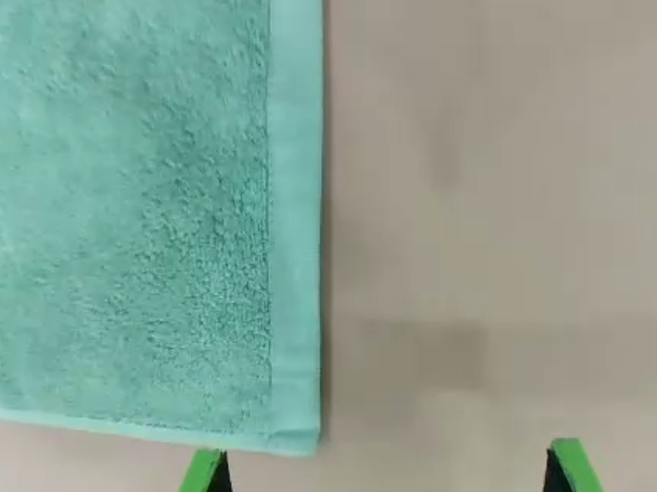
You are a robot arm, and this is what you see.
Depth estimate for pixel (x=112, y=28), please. 20.1 cm.
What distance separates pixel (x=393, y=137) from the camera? 19.5 cm.
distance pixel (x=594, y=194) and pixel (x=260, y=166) 12.0 cm.
